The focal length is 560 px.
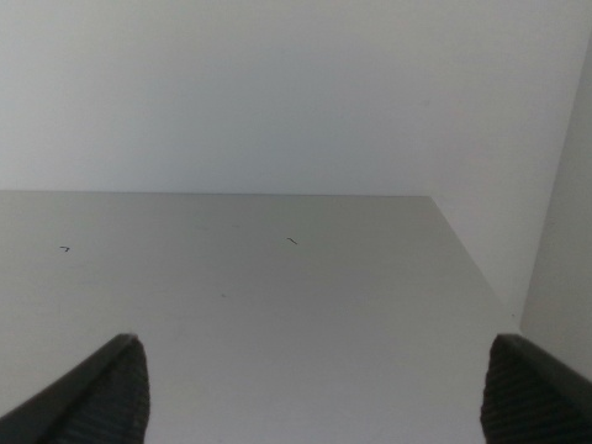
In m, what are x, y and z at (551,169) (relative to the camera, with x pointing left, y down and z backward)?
(-0.304, -0.062, -0.669)

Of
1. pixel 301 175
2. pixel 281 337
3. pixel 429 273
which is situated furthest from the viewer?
pixel 301 175

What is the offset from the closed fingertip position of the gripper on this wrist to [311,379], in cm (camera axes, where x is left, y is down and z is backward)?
(-0.5, 7.6, -26.5)

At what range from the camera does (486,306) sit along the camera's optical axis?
475 mm

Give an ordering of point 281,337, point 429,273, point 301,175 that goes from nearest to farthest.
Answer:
1. point 281,337
2. point 429,273
3. point 301,175

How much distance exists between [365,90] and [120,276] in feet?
1.072

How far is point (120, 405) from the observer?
0.101m

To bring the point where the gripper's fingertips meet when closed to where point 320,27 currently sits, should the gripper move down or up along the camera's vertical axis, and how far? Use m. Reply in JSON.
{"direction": "up", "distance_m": 0.234}

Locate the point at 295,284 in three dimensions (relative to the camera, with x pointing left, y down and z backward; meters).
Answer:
(0.001, 0.055, -0.489)

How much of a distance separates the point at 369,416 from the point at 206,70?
1.318ft

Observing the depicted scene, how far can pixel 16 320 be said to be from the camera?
428 mm

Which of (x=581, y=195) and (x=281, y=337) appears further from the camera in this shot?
(x=581, y=195)

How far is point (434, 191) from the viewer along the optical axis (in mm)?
676

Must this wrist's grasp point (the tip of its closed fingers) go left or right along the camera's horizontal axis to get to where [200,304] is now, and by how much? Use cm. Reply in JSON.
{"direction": "left", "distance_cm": 8.4}

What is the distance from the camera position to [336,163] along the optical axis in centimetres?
65.5

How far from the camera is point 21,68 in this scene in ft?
1.940

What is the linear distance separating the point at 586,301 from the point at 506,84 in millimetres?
252

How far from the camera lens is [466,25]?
1.934 feet

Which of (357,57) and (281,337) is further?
(357,57)

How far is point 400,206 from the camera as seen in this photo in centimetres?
65.0

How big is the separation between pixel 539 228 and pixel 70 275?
548 mm

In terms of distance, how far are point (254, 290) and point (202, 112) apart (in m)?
0.240

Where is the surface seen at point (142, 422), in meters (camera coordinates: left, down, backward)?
(0.031, 0.041, -0.114)

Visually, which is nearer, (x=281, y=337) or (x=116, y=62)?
(x=281, y=337)

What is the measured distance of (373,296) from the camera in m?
0.478

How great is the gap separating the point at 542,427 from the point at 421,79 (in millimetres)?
561

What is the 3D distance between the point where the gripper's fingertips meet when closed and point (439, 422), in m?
0.267
